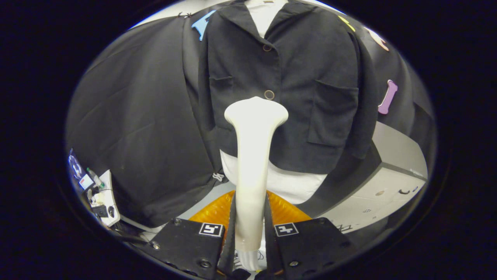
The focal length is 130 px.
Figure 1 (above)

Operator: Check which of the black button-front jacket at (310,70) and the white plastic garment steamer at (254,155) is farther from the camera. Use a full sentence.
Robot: Depth comparison of the black button-front jacket at (310,70) and the white plastic garment steamer at (254,155): the farther is the black button-front jacket.
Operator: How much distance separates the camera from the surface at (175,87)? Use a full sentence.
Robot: The surface at (175,87) is at a depth of 68.4 centimeters.
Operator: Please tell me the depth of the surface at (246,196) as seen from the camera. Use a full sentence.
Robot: The camera is separated from the surface at (246,196) by 11.2 centimeters.
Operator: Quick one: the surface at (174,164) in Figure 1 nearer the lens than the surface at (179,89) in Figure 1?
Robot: No.
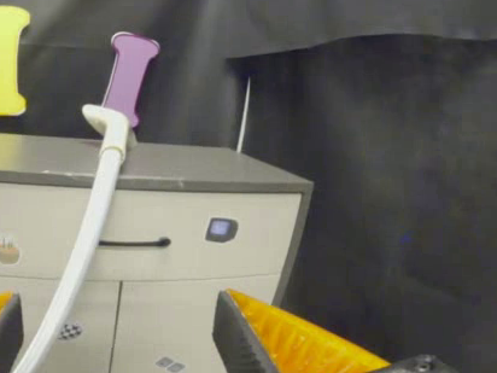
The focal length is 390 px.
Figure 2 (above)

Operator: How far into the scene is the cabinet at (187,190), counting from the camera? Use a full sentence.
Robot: Seen from the camera, the cabinet at (187,190) lies at a depth of 46.6 centimeters.
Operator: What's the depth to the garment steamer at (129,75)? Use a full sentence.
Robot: The garment steamer at (129,75) has a depth from the camera of 90.9 centimeters.
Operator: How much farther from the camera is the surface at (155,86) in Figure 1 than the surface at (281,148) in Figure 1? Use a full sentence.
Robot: Taking the surface at (281,148) in Figure 1 as the reference, the surface at (155,86) in Figure 1 is farther away by 25.8 centimeters.
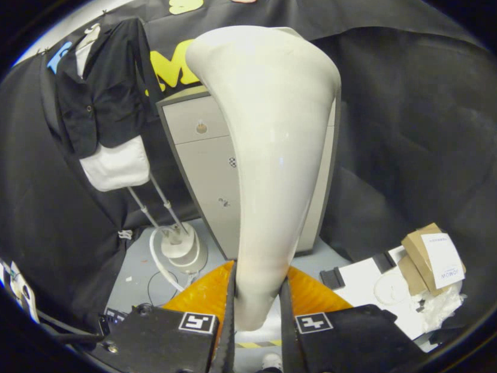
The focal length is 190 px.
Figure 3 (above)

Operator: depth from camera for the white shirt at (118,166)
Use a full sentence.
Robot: The white shirt at (118,166) has a depth from the camera of 55.2 centimeters.
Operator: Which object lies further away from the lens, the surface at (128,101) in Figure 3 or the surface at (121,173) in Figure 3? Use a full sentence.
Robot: Given the surface at (128,101) in Figure 3 and the surface at (121,173) in Figure 3, the farther one from the lens is the surface at (121,173) in Figure 3.
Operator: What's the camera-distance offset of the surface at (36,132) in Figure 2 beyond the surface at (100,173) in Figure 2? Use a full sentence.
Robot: The depth of the surface at (36,132) in Figure 2 exceeds that of the surface at (100,173) in Figure 2 by 42.8 centimeters.
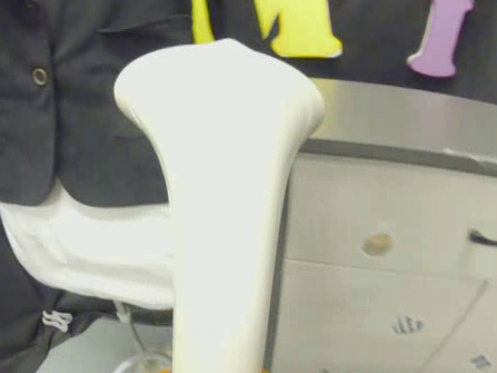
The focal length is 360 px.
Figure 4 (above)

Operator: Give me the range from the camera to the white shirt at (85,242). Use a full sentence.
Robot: In camera coordinates, the white shirt at (85,242) has a depth of 41.8 centimeters.
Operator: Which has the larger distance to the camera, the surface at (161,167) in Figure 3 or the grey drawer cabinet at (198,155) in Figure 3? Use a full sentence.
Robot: Depth comparison of the surface at (161,167) in Figure 3 and the grey drawer cabinet at (198,155) in Figure 3: the farther is the surface at (161,167) in Figure 3.
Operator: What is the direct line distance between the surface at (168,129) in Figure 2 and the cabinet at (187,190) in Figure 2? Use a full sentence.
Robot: Going straight from the surface at (168,129) in Figure 2 to the cabinet at (187,190) in Figure 2 covers 57.6 centimeters.
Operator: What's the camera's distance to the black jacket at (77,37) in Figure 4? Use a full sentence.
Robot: The camera's distance to the black jacket at (77,37) in Figure 4 comes out to 32.4 centimeters.
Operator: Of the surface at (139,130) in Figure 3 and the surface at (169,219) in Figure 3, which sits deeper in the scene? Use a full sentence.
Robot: From the camera's viewpoint, the farther of the surface at (139,130) in Figure 3 and the surface at (169,219) in Figure 3 is the surface at (169,219) in Figure 3.
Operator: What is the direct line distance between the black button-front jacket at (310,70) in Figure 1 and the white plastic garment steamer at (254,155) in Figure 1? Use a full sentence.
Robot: In the real scene, the black button-front jacket at (310,70) in Figure 1 and the white plastic garment steamer at (254,155) in Figure 1 are separated by 20.5 centimeters, point to point.
